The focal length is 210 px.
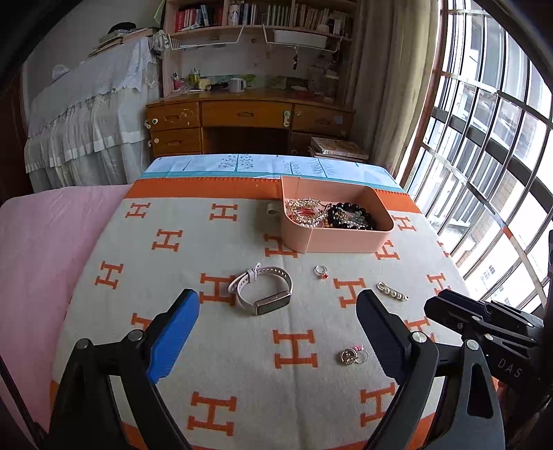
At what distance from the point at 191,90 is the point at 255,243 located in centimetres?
136.9

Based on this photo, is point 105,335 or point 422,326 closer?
point 105,335

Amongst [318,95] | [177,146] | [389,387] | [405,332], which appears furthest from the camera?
[318,95]

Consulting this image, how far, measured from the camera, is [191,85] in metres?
1.14

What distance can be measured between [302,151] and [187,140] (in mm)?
671

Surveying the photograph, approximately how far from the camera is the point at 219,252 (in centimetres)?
29.1

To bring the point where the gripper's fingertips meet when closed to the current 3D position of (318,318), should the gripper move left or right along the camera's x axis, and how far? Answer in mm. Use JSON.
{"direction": "right", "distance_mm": 51}

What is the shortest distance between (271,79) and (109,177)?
4.353 ft

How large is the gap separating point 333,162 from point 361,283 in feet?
1.24

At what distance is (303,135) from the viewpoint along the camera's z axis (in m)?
1.07

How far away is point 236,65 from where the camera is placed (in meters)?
1.16

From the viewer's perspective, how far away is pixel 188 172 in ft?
1.47

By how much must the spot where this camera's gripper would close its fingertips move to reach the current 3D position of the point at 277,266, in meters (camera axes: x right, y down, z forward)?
(0.003, 0.007, 0.152)

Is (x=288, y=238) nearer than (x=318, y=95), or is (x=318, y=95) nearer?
(x=288, y=238)

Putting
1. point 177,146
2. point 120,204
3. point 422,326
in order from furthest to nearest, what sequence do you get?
point 177,146 → point 120,204 → point 422,326

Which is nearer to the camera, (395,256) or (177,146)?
(395,256)

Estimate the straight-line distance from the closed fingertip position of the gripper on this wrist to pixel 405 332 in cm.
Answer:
8.2

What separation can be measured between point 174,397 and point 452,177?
1017 millimetres

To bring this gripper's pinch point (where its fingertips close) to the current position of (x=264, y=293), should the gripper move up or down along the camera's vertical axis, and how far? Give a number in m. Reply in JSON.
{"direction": "down", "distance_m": 0.037}

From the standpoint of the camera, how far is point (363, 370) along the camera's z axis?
0.18 meters

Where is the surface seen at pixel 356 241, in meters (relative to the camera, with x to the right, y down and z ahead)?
(0.117, 0.010, 0.290)

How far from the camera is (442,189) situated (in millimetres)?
676

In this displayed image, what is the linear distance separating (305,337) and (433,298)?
140 millimetres

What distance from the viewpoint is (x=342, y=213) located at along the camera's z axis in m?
0.35

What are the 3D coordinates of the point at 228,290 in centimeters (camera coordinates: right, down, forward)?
(-5.3, 6.4, 23.6)

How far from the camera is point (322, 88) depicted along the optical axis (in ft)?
3.73

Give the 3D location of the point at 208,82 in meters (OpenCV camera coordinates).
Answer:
(-0.464, -1.058, 1.160)
